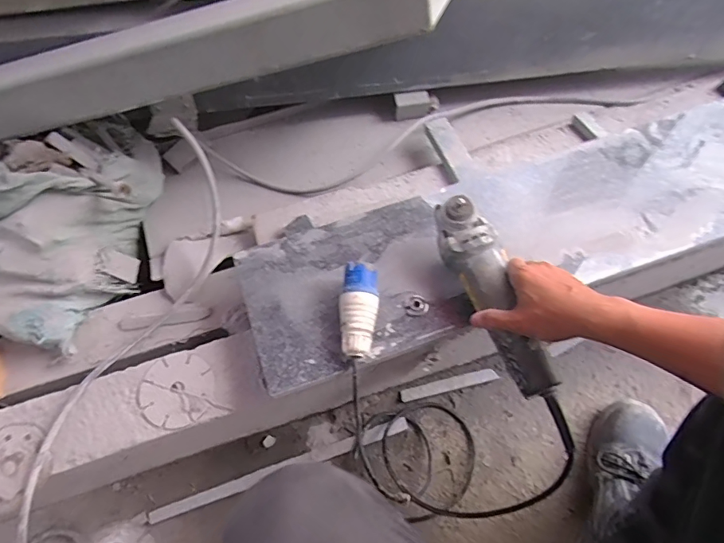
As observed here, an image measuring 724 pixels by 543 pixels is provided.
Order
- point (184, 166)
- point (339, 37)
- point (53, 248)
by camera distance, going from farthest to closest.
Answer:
point (184, 166), point (53, 248), point (339, 37)

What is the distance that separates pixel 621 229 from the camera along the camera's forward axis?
0.67 meters

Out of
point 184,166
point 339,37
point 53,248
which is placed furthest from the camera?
point 184,166

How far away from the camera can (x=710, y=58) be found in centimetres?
92.5

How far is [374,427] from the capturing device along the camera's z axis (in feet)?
2.59

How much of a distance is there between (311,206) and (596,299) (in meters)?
0.45

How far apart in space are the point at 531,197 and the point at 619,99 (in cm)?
38.7

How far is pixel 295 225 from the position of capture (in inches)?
27.41

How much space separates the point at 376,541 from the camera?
0.32 metres

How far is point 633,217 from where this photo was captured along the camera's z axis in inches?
26.46

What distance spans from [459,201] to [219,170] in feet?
1.49

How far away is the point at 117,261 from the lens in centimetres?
71.3

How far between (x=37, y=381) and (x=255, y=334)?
1.181ft

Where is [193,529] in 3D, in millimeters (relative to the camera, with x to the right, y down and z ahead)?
(-269, 411, 710)

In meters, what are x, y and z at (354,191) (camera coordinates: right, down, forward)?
(-0.013, -0.135, 0.767)

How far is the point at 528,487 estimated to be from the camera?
0.76 m

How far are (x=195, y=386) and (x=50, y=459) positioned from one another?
19.9 cm

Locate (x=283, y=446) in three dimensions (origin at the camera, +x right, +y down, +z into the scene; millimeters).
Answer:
(-136, 299, 772)

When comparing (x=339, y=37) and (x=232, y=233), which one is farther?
(x=232, y=233)

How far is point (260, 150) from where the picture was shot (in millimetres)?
870

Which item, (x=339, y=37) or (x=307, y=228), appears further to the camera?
(x=307, y=228)

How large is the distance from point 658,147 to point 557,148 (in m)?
0.14
